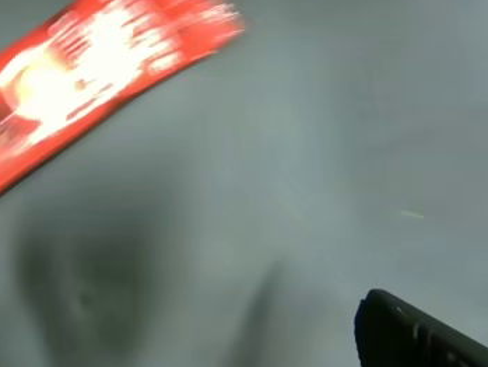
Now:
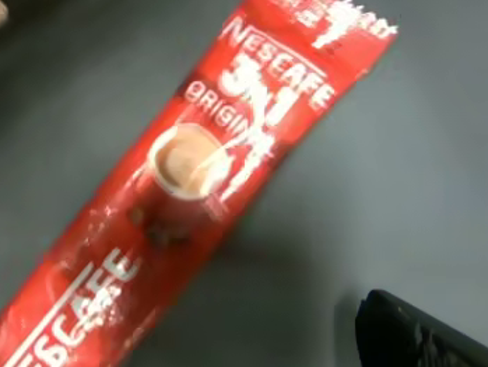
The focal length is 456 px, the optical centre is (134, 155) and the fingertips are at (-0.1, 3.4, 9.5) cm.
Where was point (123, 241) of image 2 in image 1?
out of view
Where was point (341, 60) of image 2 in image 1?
[192, 38]
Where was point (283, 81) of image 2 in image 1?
[139, 39]
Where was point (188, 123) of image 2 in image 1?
[46, 54]
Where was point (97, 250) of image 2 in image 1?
out of view
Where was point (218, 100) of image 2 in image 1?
[77, 41]
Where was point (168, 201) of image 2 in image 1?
[11, 113]
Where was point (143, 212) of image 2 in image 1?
out of view
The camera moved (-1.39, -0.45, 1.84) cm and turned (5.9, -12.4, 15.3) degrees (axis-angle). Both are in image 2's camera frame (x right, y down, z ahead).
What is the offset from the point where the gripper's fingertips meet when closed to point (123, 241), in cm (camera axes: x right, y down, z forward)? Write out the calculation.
Same point in image 1: out of view, so can't triangulate
Depth ≈ 10.2 cm
Right of the camera = (x - centre x) * depth / focal length = (123 - 134) * 10.2 / 456 = -0.2 cm
Down from the camera = (y - centre y) * depth / focal length = (241 - 155) * 10.2 / 456 = 1.9 cm
Offset = (right, down, depth) - fingertips = (-0.2, 1.9, 10.2) - (-0.1, 3.4, 9.5) = (-0.1, -1.5, 0.7) cm
Between the fingers? maybe
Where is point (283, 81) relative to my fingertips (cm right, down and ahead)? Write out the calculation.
Same point in image 1: (139, 39)
Lens distortion: small
Without the rotation = (139, 39) rotated by (-5.9, 12.4, -15.3) degrees = (212, 75)
Shift in x = 212 - 283 = -71 px
Pixels from centre = 212 - 134 = 78 px
Depth = (focal length * move right - pixels from centre * move ahead) / shift = (456 * (-1.39) - 78 * 1.84) / (-71) = (-633.84 - 143.52) / (-71) = -777.36 / (-71) = 10.9 cm
Right of the camera = (x - centre x) * depth / focal length = (283 - 134) * 10.9 / 456 = 3.6 cm
Down from the camera = (y - centre y) * depth / focal length = (81 - 155) * 10.9 / 456 = -1.8 cm
Offset = (right, down, depth) - fingertips = (3.6, -1.8, 10.9) - (-0.1, 3.4, 9.5) = (3.7, -5.2, 1.4) cm
Between the fingers? no
